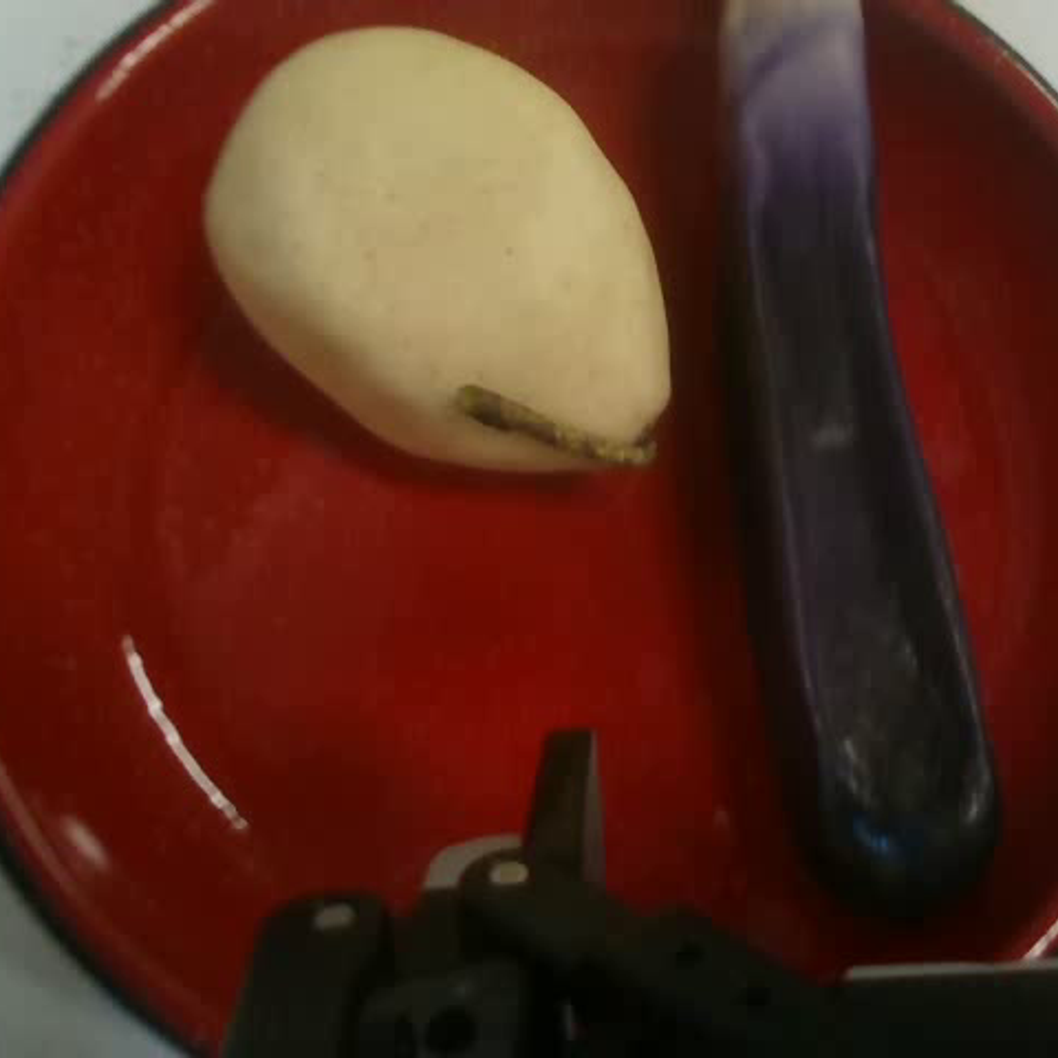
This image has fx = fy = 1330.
- Checking: how far is the plate at (71, 664) from my camera right now (mm)?
- 250 mm
- Estimate how far from the lens the pear at (446, 245) is. Measure in mm.
- 229 mm
- will need to grip the pear at (446, 245), how wide is it
Measure in mm.
- 91 mm
- The eggplant at (851, 554) is how far from the camera (mm)?
- 257 mm
